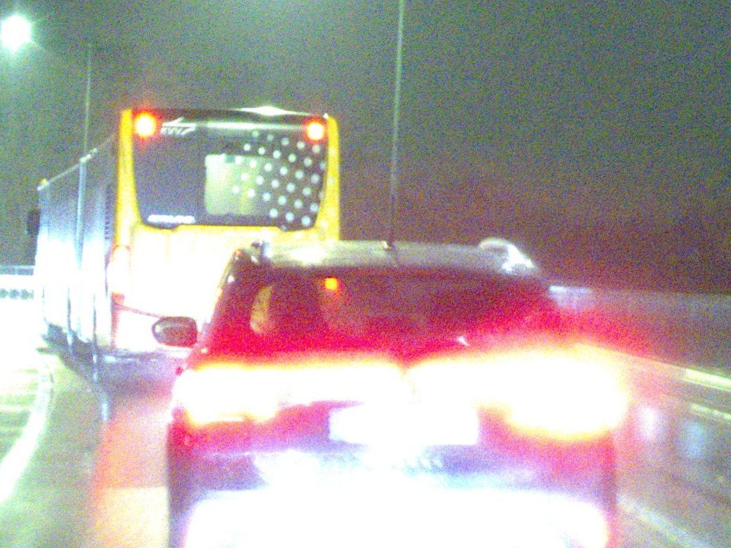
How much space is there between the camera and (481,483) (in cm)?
694

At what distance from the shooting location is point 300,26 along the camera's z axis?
6.89m

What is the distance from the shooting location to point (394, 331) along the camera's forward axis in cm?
695

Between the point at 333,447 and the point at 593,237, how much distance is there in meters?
1.14

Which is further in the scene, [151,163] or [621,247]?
[151,163]

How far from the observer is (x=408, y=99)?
22.6ft

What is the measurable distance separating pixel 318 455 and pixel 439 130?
3.82ft

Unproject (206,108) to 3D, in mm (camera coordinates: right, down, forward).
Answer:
(-1686, -1742, 21828)

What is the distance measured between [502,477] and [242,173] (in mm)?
15299

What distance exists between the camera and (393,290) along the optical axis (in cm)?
717

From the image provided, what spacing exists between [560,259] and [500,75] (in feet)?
2.19

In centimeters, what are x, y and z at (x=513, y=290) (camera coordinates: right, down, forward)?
(50, 6, 699)

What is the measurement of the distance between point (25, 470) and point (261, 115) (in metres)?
8.25

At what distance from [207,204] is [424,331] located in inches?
598

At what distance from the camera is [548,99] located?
6.81 metres

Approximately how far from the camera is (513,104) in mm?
6889

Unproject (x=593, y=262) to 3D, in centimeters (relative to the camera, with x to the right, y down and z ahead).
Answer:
(78, -4, 701)

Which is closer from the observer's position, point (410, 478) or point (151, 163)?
point (410, 478)

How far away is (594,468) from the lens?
7.02m

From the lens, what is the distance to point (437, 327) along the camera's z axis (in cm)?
699

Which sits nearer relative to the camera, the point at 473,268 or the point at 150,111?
the point at 473,268
